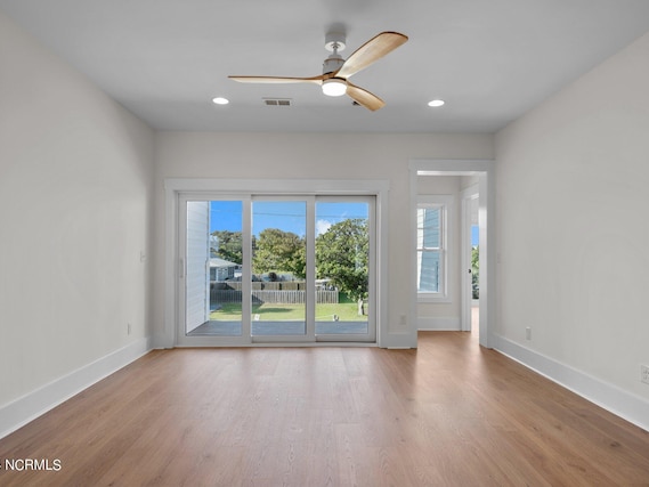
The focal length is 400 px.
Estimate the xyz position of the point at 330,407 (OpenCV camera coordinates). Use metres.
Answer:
(0.04, 1.22, 2.97)

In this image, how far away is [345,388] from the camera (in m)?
3.42

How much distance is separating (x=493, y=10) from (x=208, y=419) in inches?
127

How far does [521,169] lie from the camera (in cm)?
438

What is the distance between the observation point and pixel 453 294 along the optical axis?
20.1ft

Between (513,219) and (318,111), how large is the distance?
2480 millimetres

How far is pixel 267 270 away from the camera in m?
5.11

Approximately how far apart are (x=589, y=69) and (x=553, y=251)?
157cm

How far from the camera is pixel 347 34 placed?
2751mm

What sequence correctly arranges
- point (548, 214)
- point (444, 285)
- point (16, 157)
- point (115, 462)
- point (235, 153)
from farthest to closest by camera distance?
1. point (444, 285)
2. point (235, 153)
3. point (548, 214)
4. point (16, 157)
5. point (115, 462)

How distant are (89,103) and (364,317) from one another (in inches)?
148

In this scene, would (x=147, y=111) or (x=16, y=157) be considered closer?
(x=16, y=157)

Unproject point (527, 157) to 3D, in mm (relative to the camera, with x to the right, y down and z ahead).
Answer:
(2153, -907, 4265)

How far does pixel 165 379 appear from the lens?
12.0 feet

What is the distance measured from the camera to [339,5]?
2.41 metres

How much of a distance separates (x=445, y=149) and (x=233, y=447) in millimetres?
4118

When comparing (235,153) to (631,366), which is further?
(235,153)

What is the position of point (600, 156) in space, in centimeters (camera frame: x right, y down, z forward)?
(219, -69, 319)

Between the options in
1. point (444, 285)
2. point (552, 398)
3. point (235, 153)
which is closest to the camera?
point (552, 398)

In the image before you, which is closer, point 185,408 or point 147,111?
point 185,408

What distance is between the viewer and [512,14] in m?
2.51

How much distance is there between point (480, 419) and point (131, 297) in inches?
140

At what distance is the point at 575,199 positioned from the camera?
11.4ft
